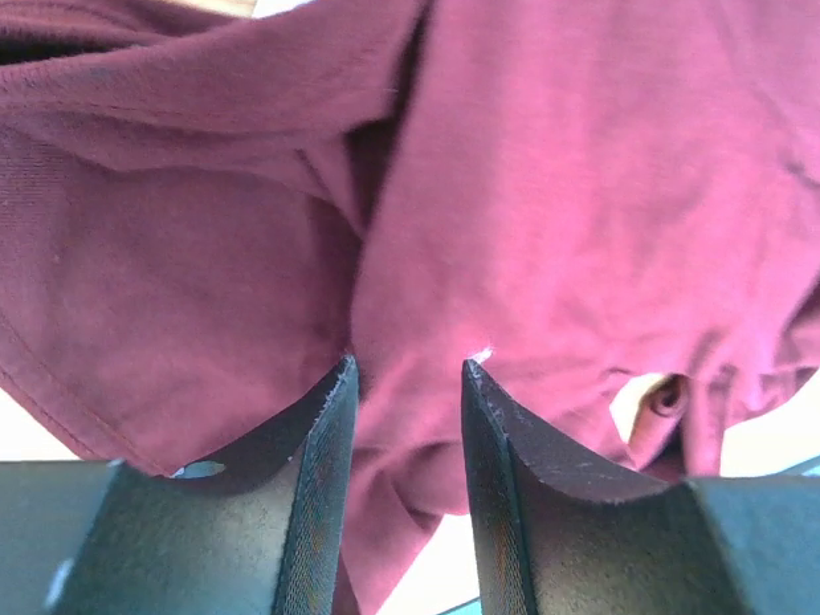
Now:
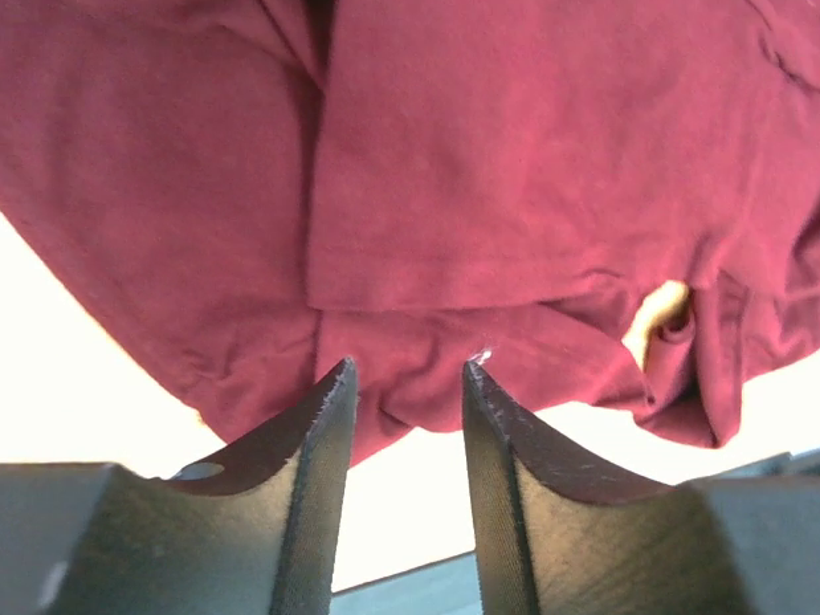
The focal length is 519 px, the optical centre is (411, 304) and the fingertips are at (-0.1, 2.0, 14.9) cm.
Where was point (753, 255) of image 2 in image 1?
[750, 345]
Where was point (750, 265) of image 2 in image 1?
[746, 354]
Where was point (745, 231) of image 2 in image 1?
[748, 328]
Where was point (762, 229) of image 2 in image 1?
[761, 322]
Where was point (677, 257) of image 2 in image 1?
[682, 353]
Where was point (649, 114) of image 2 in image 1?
[675, 228]
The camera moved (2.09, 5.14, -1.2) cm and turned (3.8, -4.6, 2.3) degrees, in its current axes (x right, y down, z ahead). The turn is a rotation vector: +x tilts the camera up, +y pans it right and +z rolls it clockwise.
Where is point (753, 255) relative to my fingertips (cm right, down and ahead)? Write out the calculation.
Match in image 1: (750, 345)
Lens distortion: small
Without the rotation = (750, 345) rotated by (-3.8, 4.6, -2.3) degrees = (818, 368)
Disparity in y = 368 - 255 = 113 px
Pixels from centre = 368 - 304 = 64 px
Depth = (focal length × move down - pixels from centre × move ahead) / disparity = (519 × 5.14 - 64 × (-1.2)) / 113 = (2667.66 - (-76.8)) / 113 = 2744.46 / 113 = 24.3 cm
Right of the camera ≈ 16.2 cm
Down from the camera ≈ -2.4 cm
From the fingertips = (right, down, depth) - fingertips = (16.2, -2.4, 24.3) - (-0.1, 2.0, 14.9) = (16.3, -4.4, 9.4) cm
Would the fingertips close on that exact spot? no
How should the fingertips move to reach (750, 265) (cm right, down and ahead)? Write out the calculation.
Match in image 1: (746, 354)
Lens distortion: small
Without the rotation = (746, 354) rotated by (-3.8, 4.6, -2.3) degrees = (814, 378)
Disparity in y = 378 - 265 = 113 px
Pixels from centre = 378 - 304 = 74 px
Depth = (focal length × move down - pixels from centre × move ahead) / disparity = (519 × 5.14 - 74 × (-1.2)) / 113 = (2667.66 - (-88.8)) / 113 = 2756.46 / 113 = 24.4 cm
Right of the camera ≈ 16.2 cm
Down from the camera ≈ -1.9 cm
From the fingertips = (right, down, depth) - fingertips = (16.2, -1.9, 24.4) - (-0.1, 2.0, 14.9) = (16.3, -3.9, 9.5) cm
Would the fingertips close on that exact spot? no
